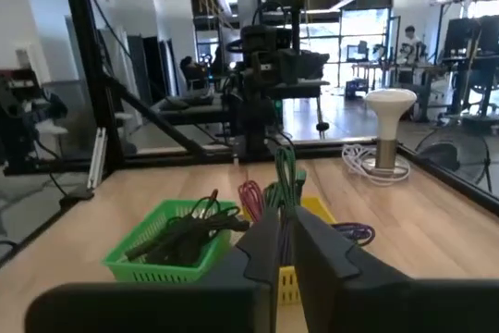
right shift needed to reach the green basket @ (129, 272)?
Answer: no
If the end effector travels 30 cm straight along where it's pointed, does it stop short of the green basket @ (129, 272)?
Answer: no
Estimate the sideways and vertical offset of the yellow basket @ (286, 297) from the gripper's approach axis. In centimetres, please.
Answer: You'd move 1.8 cm to the right and 17.6 cm down.
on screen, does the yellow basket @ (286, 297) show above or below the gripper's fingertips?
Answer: In the frame, the yellow basket @ (286, 297) is below the gripper's fingertips.
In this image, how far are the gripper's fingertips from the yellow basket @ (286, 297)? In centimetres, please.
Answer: Around 22.9 cm, I'd say.
